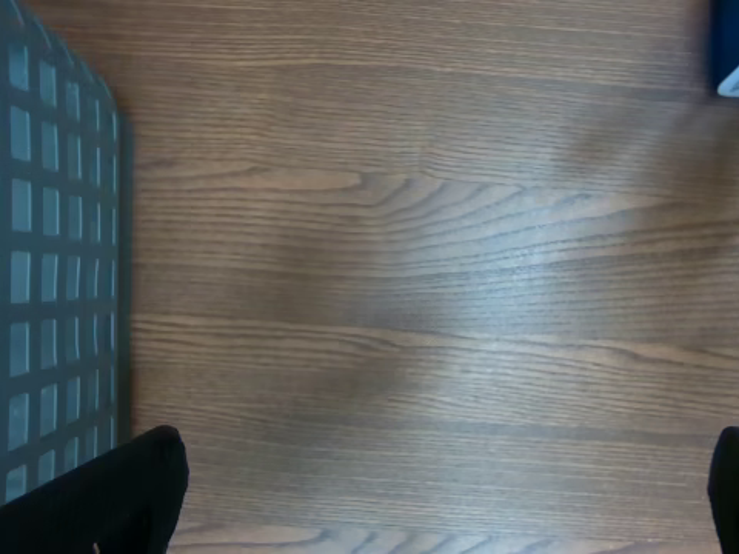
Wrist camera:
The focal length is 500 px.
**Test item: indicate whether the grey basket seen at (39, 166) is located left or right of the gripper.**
Left

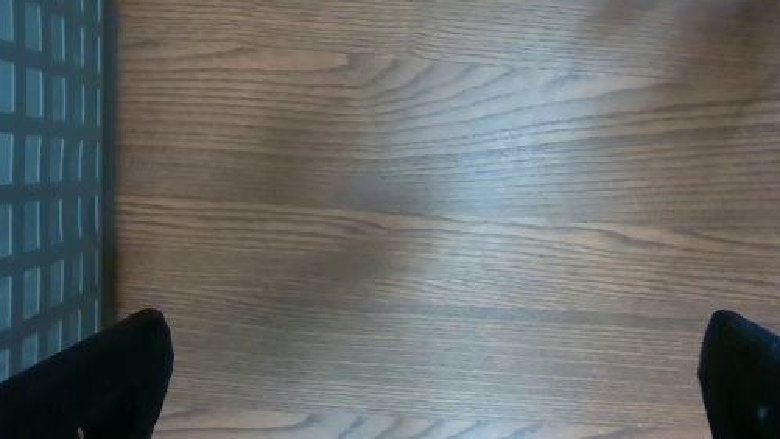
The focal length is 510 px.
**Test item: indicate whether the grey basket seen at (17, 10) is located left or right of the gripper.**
Left

